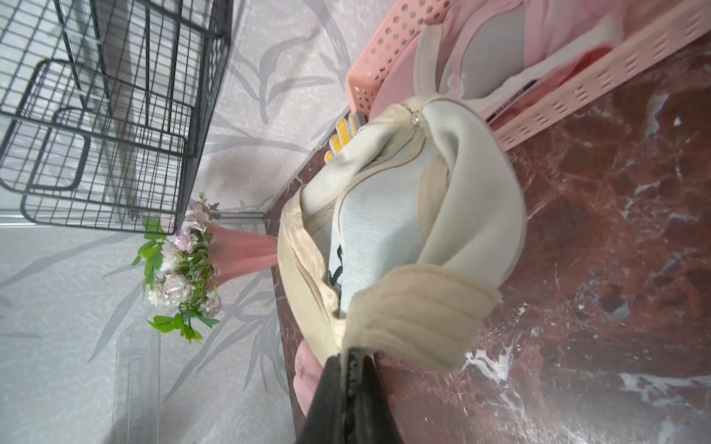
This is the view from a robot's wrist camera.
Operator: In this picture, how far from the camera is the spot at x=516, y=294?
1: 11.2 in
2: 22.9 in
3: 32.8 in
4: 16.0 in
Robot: 1: 11.2 in
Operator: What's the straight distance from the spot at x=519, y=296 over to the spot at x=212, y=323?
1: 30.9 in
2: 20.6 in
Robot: 2: 20.6 in
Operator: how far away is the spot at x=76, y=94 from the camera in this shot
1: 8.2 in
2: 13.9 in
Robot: 2: 13.9 in
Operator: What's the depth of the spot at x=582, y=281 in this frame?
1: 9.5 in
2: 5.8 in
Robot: 1: 9.5 in
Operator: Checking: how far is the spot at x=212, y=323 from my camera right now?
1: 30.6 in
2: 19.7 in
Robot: 2: 19.7 in
